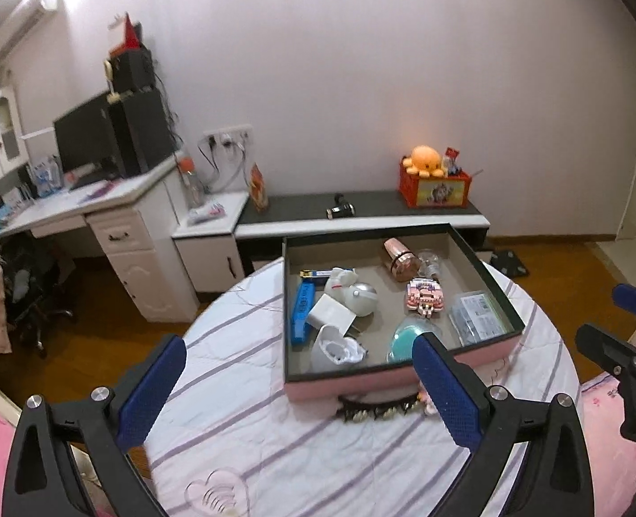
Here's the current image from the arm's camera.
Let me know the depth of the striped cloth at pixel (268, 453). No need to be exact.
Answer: Around 22 centimeters
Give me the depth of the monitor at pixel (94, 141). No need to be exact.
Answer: Around 97 centimeters
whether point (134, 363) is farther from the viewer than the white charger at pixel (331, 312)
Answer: Yes
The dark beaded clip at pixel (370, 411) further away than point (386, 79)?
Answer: No
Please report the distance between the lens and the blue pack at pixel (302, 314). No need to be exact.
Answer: Around 34 centimeters
